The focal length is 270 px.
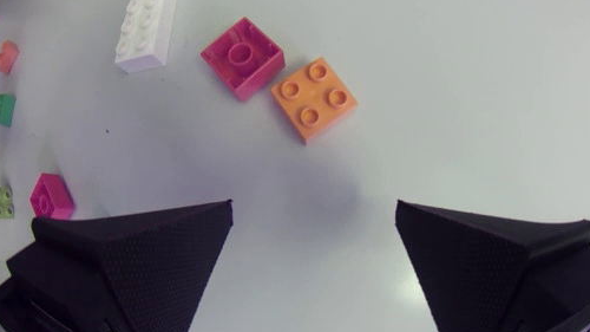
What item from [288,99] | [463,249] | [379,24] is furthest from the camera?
[379,24]

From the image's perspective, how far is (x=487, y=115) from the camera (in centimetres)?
13.7

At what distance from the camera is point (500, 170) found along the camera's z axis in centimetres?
13.4

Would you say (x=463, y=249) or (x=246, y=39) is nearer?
(x=463, y=249)

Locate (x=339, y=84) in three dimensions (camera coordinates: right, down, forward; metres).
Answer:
(0.021, -0.039, 0.123)

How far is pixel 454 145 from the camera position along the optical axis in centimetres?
13.7

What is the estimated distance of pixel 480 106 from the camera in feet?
0.45

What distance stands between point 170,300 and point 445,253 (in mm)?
87

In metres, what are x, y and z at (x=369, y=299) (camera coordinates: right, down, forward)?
(0.040, 0.076, 0.134)

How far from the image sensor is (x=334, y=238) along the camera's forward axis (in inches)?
5.42

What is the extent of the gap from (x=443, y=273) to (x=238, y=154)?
0.368 feet

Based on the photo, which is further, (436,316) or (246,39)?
(246,39)

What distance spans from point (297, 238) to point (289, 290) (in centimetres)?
3.1

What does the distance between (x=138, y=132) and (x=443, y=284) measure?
0.17 m

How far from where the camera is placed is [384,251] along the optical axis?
13.6 centimetres

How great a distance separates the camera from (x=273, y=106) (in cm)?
14.3

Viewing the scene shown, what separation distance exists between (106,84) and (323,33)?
15.4 centimetres

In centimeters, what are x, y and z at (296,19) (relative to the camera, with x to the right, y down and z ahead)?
(0.0, -8.8, 14.6)

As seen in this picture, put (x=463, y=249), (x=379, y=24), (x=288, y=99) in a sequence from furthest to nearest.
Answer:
(x=379, y=24) > (x=288, y=99) > (x=463, y=249)

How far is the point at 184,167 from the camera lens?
0.14 meters

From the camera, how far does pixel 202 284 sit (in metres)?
0.09

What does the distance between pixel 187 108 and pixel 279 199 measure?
0.245 feet
